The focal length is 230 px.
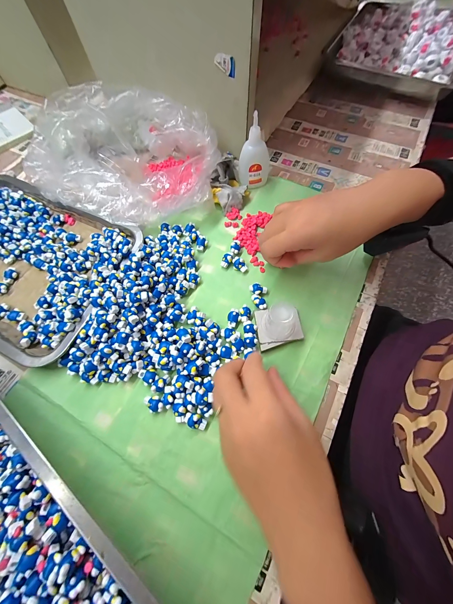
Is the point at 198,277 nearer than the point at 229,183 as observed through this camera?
Yes

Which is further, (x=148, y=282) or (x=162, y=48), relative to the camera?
(x=162, y=48)

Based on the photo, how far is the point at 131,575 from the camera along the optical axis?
15.8 centimetres

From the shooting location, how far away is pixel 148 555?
0.192 metres

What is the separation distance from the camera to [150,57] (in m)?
0.363

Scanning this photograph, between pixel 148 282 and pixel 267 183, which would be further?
pixel 267 183

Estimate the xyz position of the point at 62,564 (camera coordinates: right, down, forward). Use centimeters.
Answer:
(-11.9, 19.1, 16.5)

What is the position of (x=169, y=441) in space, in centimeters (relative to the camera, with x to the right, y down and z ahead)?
(-5.6, 13.8, 22.5)

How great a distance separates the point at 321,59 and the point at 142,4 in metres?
0.313

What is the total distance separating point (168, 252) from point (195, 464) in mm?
244

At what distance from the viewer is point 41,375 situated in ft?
0.835

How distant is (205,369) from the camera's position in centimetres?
24.6

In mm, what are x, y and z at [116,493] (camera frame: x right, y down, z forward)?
(-101, 177, 210)

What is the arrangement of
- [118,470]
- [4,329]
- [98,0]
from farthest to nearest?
[98,0]
[4,329]
[118,470]

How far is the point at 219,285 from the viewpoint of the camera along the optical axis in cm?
29.5

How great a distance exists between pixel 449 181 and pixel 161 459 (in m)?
0.372

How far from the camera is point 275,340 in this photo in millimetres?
253

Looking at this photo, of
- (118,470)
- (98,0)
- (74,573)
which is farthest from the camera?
(98,0)

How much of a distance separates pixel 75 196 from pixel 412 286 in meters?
1.225

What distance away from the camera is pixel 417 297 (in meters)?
0.978

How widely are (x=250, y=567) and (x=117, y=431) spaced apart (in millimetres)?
162

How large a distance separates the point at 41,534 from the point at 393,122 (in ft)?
2.259

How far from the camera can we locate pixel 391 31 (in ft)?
1.391
